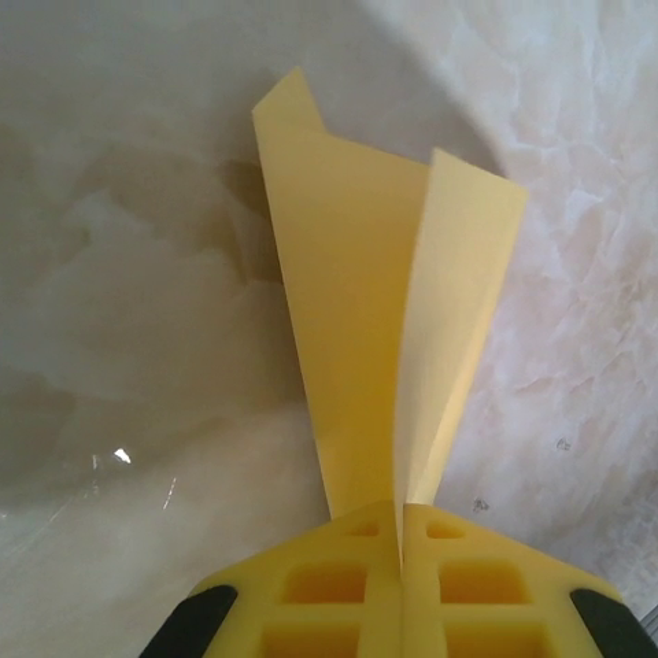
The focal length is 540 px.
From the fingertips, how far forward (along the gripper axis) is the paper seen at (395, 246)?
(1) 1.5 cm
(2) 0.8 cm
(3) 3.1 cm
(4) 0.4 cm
3
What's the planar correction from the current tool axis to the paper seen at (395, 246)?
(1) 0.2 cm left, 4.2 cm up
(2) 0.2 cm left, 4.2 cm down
1
